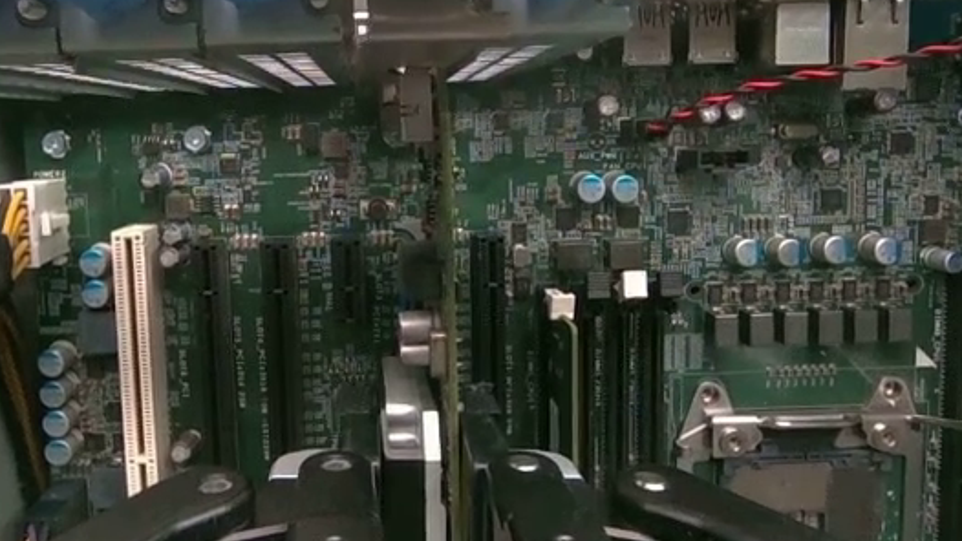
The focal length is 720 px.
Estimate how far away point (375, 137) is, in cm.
21.2
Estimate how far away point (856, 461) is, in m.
0.22
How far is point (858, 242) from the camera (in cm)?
21.3
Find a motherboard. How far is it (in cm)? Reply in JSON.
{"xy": [754, 258], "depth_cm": 21.0}
